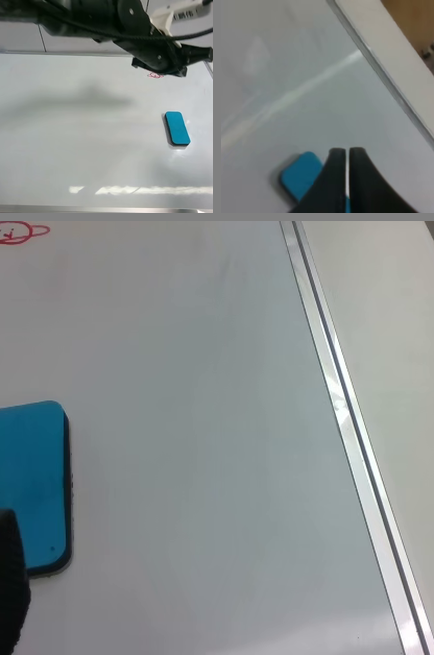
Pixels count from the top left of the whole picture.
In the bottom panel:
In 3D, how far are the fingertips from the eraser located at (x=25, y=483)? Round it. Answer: about 13 inches
